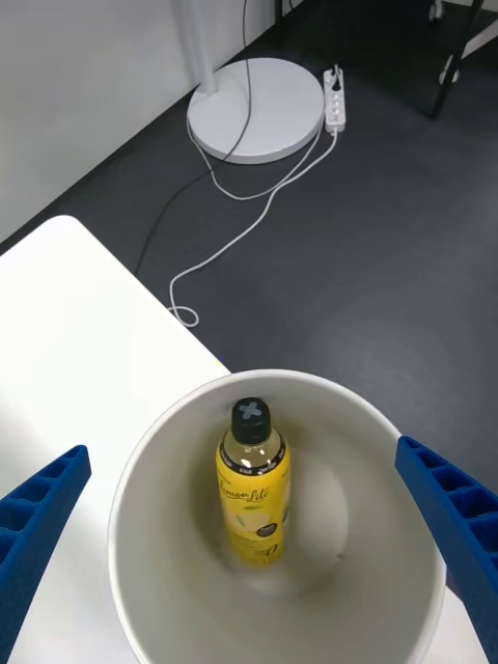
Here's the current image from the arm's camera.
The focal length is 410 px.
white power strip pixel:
336,100
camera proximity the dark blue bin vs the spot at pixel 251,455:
not in this picture
